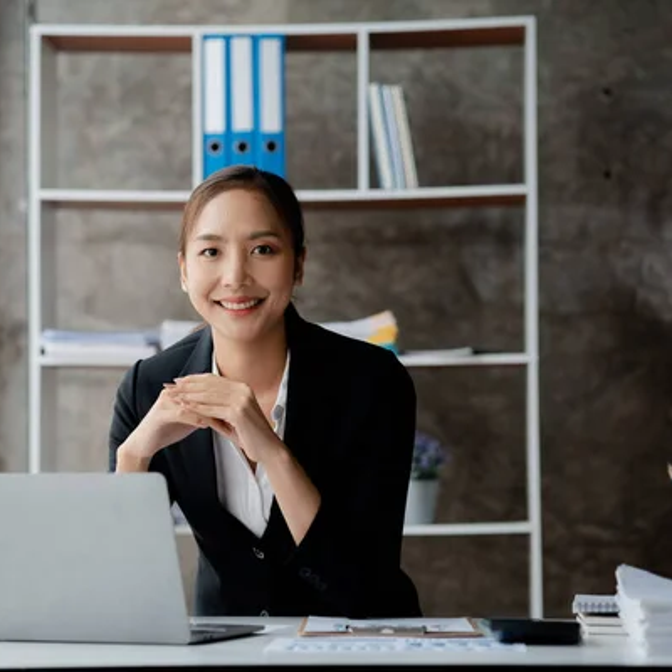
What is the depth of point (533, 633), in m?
1.681
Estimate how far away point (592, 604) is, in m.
1.887
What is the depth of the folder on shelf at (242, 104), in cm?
347.1
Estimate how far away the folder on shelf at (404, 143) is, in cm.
352.5
